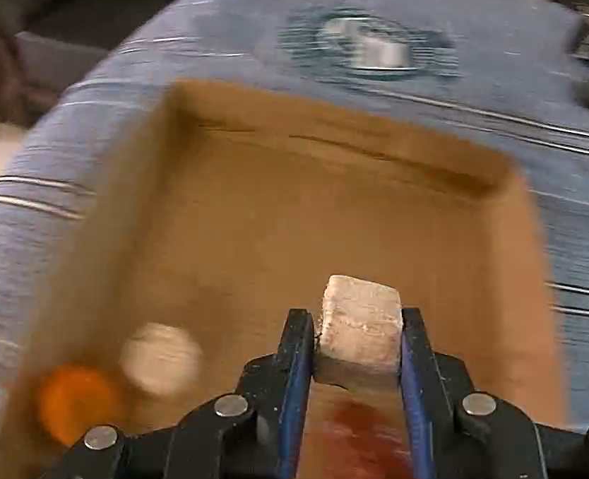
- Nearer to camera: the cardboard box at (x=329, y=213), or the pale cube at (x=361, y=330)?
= pale cube
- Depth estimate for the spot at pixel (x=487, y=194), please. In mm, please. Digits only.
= 241
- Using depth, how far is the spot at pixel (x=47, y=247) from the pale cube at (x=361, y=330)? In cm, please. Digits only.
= 16.0
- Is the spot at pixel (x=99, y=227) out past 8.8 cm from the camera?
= Yep
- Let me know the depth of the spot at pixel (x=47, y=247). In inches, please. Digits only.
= 7.4
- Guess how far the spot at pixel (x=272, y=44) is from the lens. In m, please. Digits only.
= 0.316
